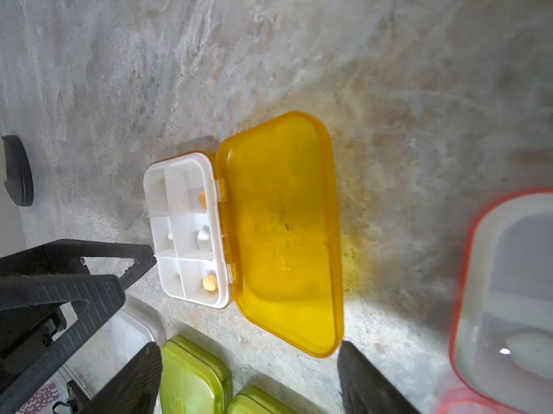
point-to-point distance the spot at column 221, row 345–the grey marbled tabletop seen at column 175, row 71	19.2 centimeters
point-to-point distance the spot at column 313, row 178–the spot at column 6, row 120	59.5 centimeters
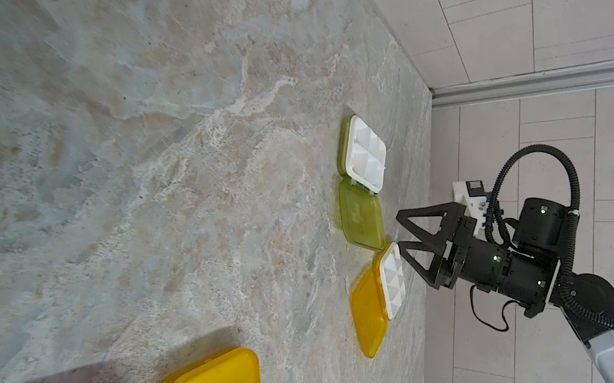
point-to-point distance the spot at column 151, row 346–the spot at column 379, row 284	29.8 centimeters
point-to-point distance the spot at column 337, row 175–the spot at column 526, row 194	46.3 centimeters
